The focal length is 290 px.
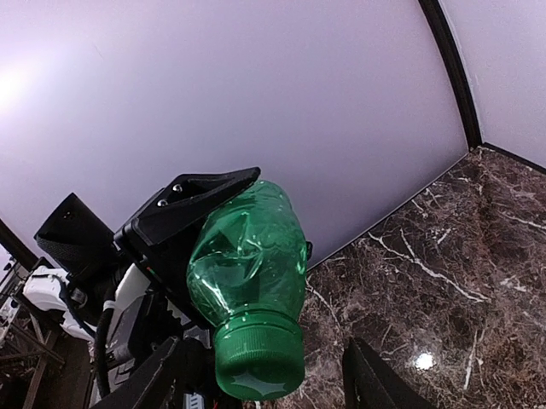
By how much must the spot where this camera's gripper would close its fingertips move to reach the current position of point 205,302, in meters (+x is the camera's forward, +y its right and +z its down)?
(0.025, -0.026, -0.011)

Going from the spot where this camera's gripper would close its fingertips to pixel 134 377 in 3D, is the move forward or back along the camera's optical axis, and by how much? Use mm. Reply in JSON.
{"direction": "back", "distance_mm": 30}

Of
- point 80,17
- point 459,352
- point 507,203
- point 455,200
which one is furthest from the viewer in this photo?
point 455,200

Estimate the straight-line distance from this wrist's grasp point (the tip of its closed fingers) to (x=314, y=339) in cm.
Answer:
41.4

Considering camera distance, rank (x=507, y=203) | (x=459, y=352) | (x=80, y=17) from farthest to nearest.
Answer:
(x=507, y=203) → (x=80, y=17) → (x=459, y=352)

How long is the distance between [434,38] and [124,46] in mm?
602

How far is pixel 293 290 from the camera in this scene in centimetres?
11.0

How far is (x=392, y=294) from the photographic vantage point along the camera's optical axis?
1.434ft

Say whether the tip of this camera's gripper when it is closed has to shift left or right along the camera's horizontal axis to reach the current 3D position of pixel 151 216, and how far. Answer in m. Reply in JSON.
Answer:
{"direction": "left", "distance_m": 0.068}

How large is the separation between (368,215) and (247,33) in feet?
1.456

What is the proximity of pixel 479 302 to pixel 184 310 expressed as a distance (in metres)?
0.398

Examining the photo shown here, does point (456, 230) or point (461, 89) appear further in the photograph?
point (461, 89)

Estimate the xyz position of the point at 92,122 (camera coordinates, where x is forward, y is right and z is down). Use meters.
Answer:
(0.434, -0.300, -0.145)

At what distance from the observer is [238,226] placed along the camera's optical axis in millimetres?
136

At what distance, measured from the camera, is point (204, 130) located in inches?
19.02

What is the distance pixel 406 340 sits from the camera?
363mm

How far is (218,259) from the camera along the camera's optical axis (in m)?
0.123

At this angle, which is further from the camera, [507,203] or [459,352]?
[507,203]

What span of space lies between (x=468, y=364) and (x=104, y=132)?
66.4cm

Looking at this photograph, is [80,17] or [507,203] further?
[507,203]

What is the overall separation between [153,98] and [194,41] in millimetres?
117

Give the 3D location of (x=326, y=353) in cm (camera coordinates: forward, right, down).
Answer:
(42.5, 9.9, 24.0)

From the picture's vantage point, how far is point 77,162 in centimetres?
45.8

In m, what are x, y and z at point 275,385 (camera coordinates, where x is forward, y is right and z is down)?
(0.082, 0.003, 0.058)

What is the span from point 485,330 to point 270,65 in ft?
1.725

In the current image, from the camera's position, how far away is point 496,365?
0.827ft

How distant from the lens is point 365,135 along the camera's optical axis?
54.2 cm
